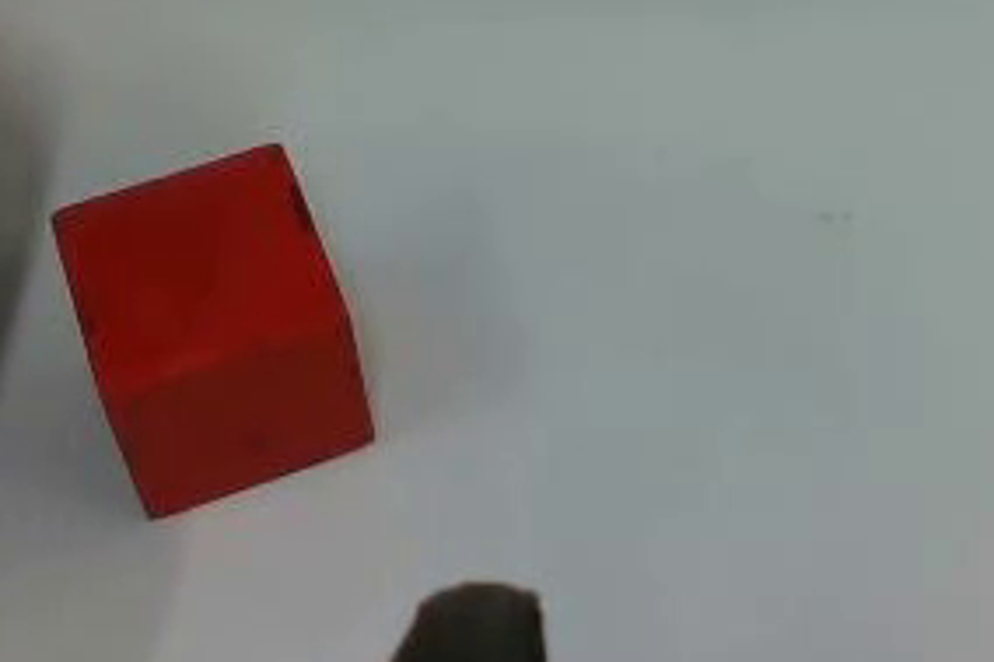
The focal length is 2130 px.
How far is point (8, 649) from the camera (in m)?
0.422
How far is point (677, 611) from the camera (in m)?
0.422
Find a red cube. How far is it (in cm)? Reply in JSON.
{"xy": [215, 327], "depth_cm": 41.0}
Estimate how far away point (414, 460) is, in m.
0.446
